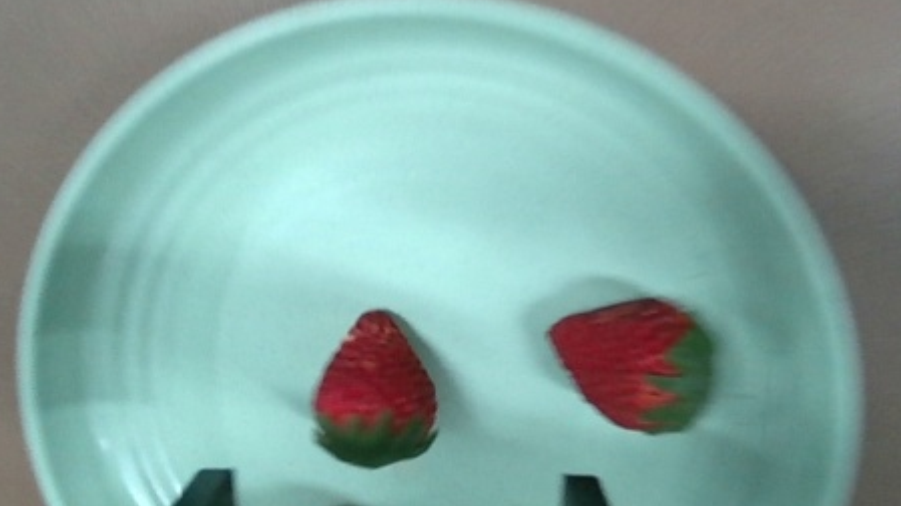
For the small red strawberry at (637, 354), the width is 33 mm.
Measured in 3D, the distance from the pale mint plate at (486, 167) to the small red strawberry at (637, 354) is 57 mm.
